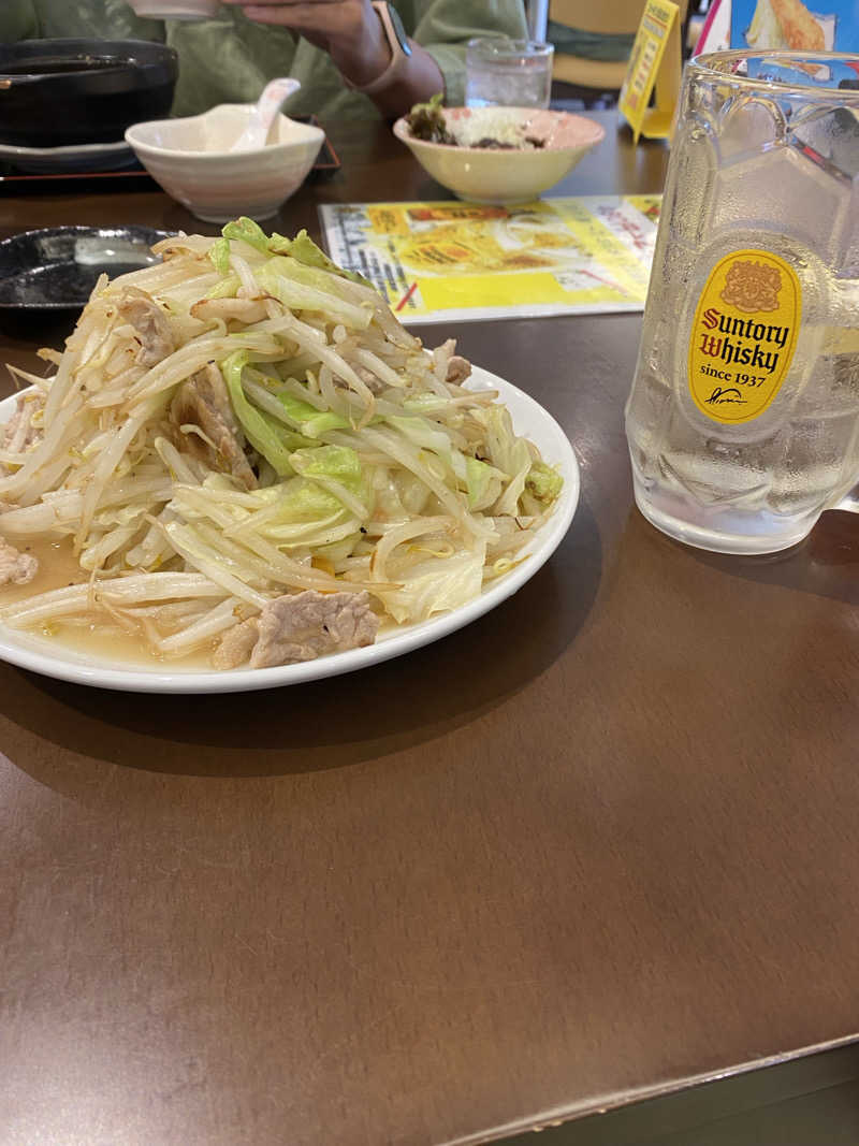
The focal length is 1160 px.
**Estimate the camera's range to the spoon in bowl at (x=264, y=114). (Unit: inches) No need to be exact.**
37 inches.

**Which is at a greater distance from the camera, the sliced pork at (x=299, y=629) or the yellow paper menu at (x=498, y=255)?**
The yellow paper menu.

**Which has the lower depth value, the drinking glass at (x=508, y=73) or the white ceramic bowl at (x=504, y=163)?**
The white ceramic bowl.

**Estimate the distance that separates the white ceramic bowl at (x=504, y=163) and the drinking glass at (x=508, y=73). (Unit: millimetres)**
195 millimetres.

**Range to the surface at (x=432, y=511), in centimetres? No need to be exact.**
56 centimetres.

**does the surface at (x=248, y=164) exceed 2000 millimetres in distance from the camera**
No.

